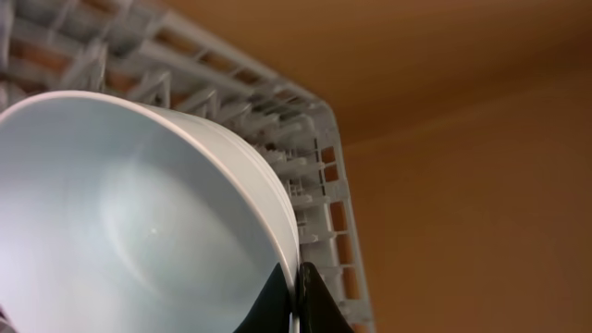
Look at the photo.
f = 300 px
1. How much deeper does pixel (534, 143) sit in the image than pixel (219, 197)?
Looks like 37.8 centimeters.
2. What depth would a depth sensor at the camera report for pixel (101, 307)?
Depth: 13.0 centimeters.
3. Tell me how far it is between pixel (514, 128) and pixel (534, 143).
About 3.9 centimeters.
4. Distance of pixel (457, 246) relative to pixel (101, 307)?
Best guess: 57.2 centimeters.
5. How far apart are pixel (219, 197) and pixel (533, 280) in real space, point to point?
Approximately 57.7 centimeters.
